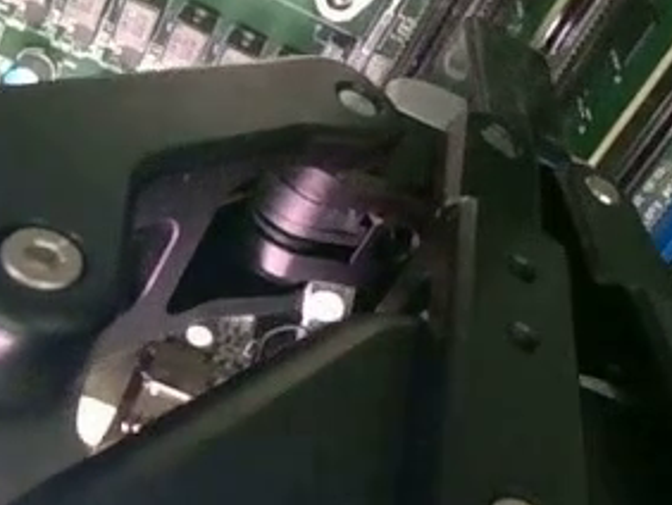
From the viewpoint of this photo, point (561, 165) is 13 centimeters away.
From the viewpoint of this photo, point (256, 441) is 7 centimeters away.
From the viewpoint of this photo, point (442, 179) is 12 centimeters away.
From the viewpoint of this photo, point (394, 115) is 12 centimeters away.
